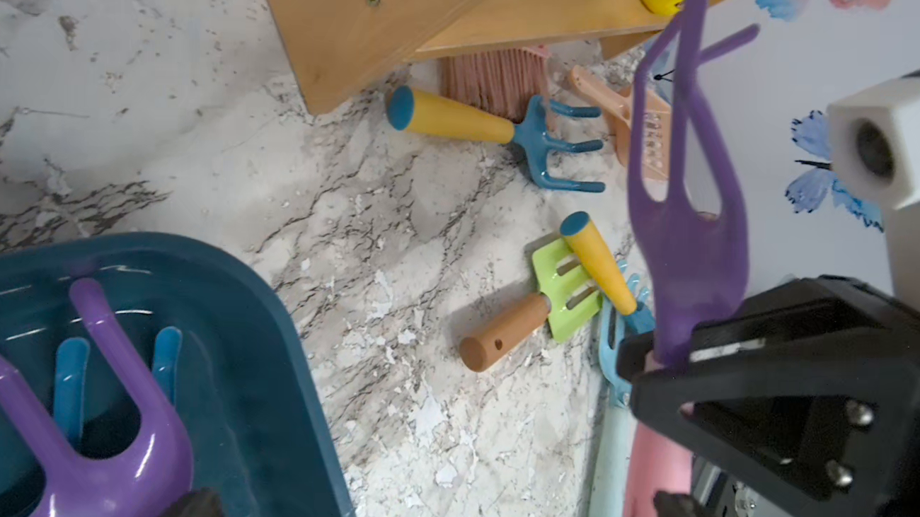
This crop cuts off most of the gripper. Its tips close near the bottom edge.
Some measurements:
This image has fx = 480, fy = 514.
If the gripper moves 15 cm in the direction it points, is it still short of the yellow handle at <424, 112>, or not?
Yes.
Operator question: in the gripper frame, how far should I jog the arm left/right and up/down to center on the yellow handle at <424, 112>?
0.5 cm left, 2.4 cm up.
